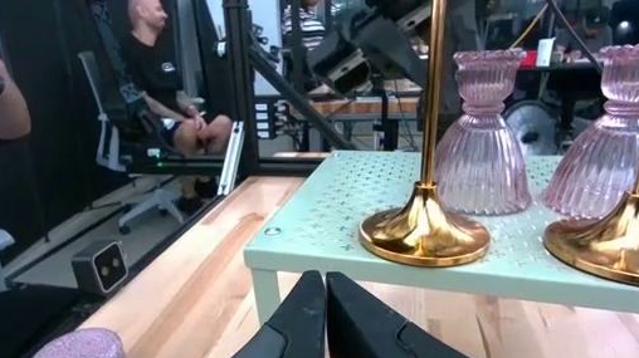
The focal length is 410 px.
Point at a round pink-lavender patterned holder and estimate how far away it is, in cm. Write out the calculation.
Pixel: (86, 353)
Edge pixels: (34, 355), (124, 351)
Apparent span = √((124 − 34)² + (355 − 351)²) = 90 px
True span ≈ 6.1 cm
Depth = focal length × true span ÷ apparent span = 410 × 6.1 ÷ 90 = 27.8 cm
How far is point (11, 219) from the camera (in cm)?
234.2
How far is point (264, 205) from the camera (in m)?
0.663
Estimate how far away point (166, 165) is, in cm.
86.4
